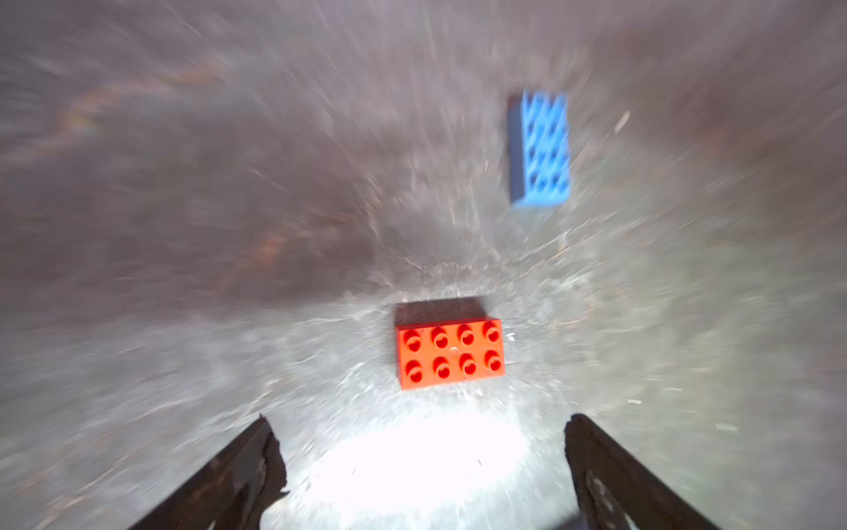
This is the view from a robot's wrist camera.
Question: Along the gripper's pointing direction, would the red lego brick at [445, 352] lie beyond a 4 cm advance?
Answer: yes

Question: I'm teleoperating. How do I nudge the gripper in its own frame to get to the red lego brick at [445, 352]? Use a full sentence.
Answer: It's 1.5 cm to the right, 3.5 cm down and 7.2 cm forward in the gripper's frame.

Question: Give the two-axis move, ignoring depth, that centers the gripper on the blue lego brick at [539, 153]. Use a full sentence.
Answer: To line the gripper up with the blue lego brick at [539, 153], it should move 7.8 cm to the right and 6.0 cm up.

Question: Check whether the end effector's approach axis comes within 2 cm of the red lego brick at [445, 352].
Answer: no

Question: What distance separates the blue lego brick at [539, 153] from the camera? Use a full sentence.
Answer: The z-distance from the camera to the blue lego brick at [539, 153] is 19.5 cm.

